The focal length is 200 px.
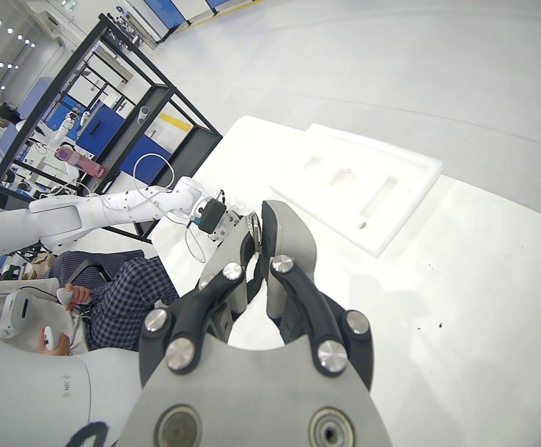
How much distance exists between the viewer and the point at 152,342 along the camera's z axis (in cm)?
6.4

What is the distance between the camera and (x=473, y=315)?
0.896ft

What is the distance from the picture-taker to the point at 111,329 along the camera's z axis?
2.286 feet

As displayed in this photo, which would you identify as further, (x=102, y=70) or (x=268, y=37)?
(x=102, y=70)

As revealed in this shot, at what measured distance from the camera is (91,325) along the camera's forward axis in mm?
731

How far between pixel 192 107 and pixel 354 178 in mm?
917

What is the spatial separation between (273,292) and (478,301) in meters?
0.388

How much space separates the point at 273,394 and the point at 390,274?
38.1 centimetres

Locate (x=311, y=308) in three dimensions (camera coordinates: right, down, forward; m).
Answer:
(0.017, 0.033, 0.070)

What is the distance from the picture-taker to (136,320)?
748 mm

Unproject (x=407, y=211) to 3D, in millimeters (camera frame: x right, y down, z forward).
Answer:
(253, -4, 343)

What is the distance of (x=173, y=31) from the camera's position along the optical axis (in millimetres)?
4850

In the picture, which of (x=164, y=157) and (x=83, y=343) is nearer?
(x=83, y=343)

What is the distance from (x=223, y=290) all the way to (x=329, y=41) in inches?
88.22

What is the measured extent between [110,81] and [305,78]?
509.1cm

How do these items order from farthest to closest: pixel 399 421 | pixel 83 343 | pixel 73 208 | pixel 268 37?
pixel 268 37 → pixel 83 343 → pixel 73 208 → pixel 399 421

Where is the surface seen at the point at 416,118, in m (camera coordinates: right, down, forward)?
(0.818, -0.509, 1.018)

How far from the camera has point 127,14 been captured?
13.900 feet

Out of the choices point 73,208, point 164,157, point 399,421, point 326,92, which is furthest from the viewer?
point 164,157

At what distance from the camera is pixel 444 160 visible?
2.872ft

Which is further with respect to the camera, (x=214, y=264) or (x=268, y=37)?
(x=268, y=37)

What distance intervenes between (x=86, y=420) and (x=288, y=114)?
1726 mm

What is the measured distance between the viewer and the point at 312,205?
44.0 centimetres
